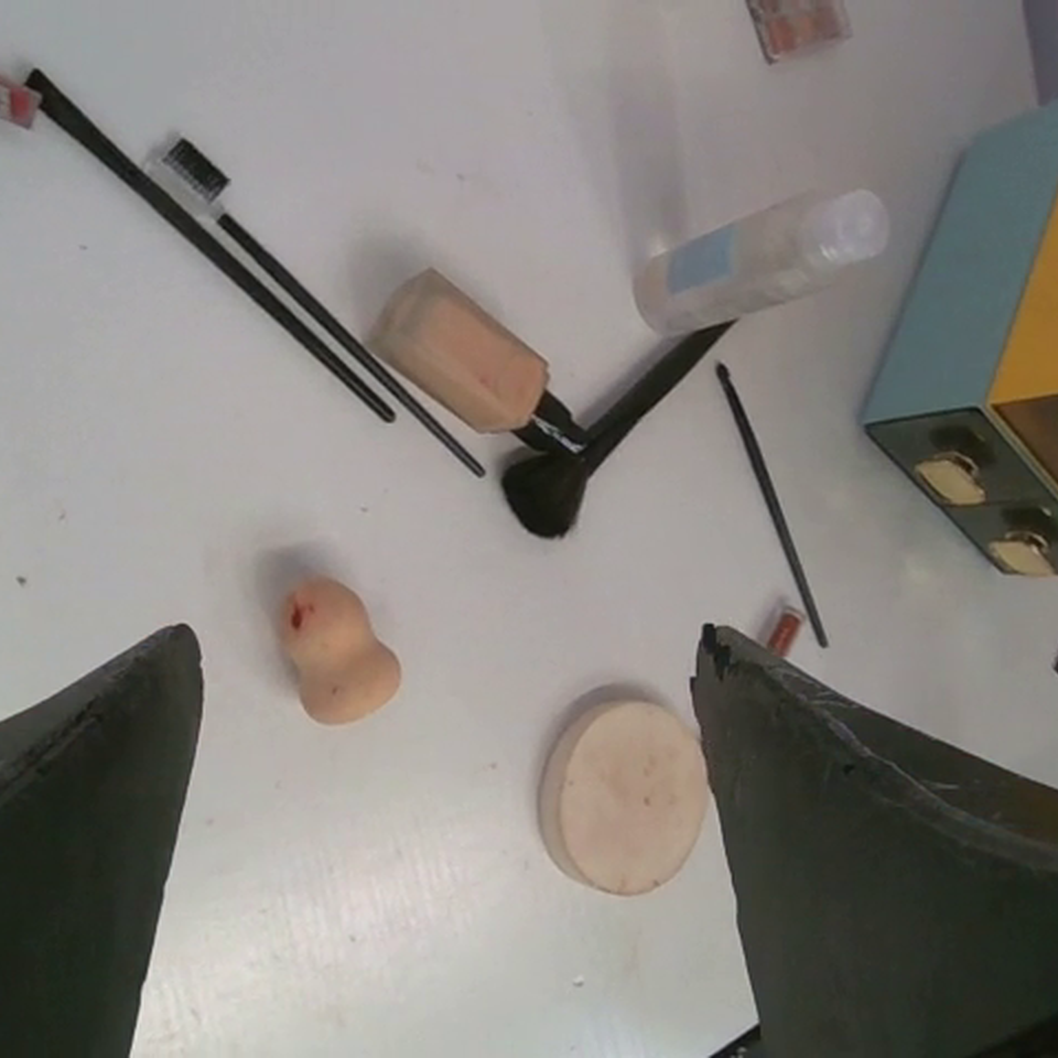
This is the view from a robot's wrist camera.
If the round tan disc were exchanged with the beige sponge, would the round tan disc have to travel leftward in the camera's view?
yes

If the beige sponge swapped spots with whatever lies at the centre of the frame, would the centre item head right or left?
left

